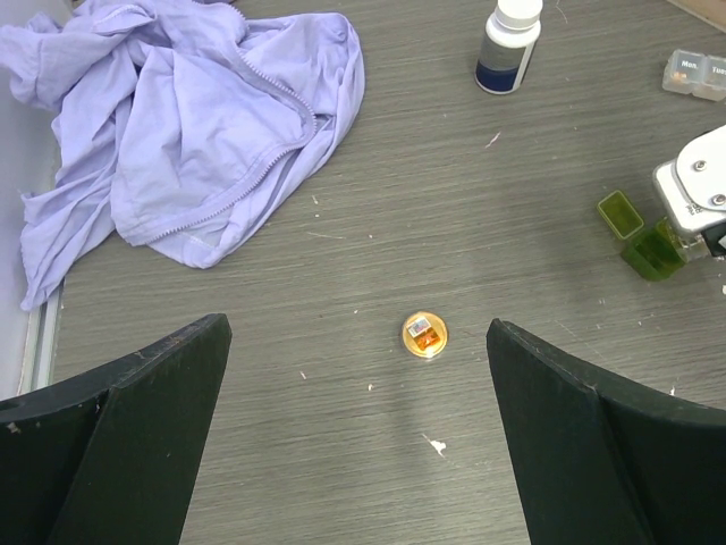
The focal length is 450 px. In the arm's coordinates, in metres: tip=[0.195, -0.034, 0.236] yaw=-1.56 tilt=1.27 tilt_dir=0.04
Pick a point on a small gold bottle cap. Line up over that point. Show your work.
Small gold bottle cap: pixel (424, 334)
Spot straight below the gripper: (376, 401)
Offset right in the image ≈ 0.040 m
Offset up in the image ≈ 0.051 m
Image right, in the arm's axes = (cos(yaw), sin(yaw)) = (cos(-1.56), sin(-1.56)) = (0.011, -1.000)
Image up, in the arm's axes = (-sin(yaw), cos(yaw)) = (1.000, 0.011)
Move = offset right × image right + offset up × image up = 0.040 × (0.011, -1.000) + 0.051 × (1.000, 0.011) = (0.051, -0.039) m
Goal = tip + move = (0.195, -0.034) + (0.051, -0.039) = (0.246, -0.073) m
Length of the move = √(0.051² + (-0.039)²) = 0.064 m
Already lined up (within 0.02 m)? 0.064 ≥ 0.02, so no
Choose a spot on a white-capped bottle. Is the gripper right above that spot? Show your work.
White-capped bottle: pixel (513, 25)
Spot straight below the gripper: (376, 401)
Offset right in the image ≈ 0.123 m
Offset up in the image ≈ 0.311 m
Image right, in the arm's axes = (cos(yaw), sin(yaw)) = (cos(-1.56), sin(-1.56)) = (0.011, -1.000)
Image up, in the arm's axes = (-sin(yaw), cos(yaw)) = (1.000, 0.011)
Move = offset right × image right + offset up × image up = 0.123 × (0.011, -1.000) + 0.311 × (1.000, 0.011) = (0.312, -0.120) m
Goal = tip + move = (0.195, -0.034) + (0.312, -0.120) = (0.507, -0.154) m
Length of the move = √(0.312² + (-0.120)²) = 0.334 m
Lined up (within 0.02 m)? 0.334 ≥ 0.02, so no
